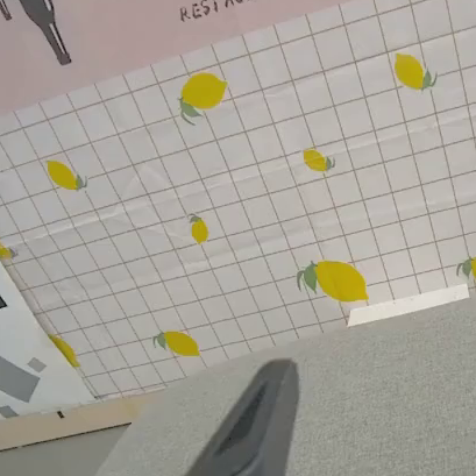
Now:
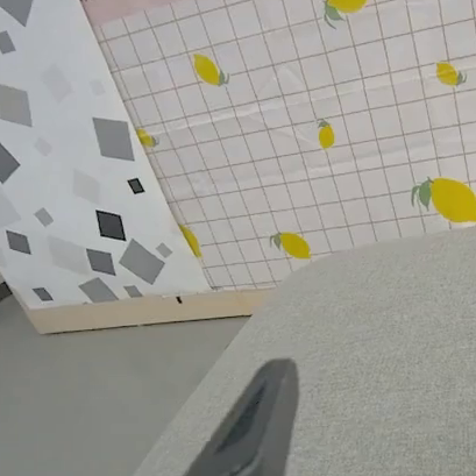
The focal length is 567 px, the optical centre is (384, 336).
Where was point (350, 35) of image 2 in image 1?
[211, 130]
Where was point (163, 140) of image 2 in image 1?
[22, 250]
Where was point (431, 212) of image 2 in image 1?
[319, 295]
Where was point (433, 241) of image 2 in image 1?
[299, 352]
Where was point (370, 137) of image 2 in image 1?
[246, 228]
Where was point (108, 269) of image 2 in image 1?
out of view
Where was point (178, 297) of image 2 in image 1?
[59, 411]
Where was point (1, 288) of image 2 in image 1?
out of view
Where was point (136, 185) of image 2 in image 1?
out of view
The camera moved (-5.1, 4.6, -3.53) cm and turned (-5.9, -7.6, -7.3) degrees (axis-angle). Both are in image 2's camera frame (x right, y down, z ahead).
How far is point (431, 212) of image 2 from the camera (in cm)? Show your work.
Same point in image 1: (319, 295)
Lens distortion: small
Without the rotation = (319, 295) rotated by (5.9, 7.6, 7.3) degrees = (404, 233)
Disparity in x = 404 - 431 = -27 px
Pixels from centre = 404 - 384 = 20 px
Depth = (focal length * move right - pixels from centre * move ahead) / disparity = (567 * (-5.1) - 20 * (-3.53)) / (-27) = (-2891.7 - (-70.6)) / (-27) = -2821.1 / (-27) = 104.5 cm
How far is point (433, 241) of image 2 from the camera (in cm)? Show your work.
Same point in image 1: (299, 352)
Lens distortion: small
Without the rotation = (299, 352) rotated by (5.9, 7.6, 7.3) degrees = (377, 288)
Disparity in x = 377 - 433 = -56 px
Pixels from centre = 377 - 384 = -7 px
Depth = (focal length * move right - pixels from centre * move ahead) / disparity = (567 * (-5.1) - (-7) * (-3.53)) / (-56) = (-2891.7 - 24.71) / (-56) = -2916.41 / (-56) = 52.1 cm
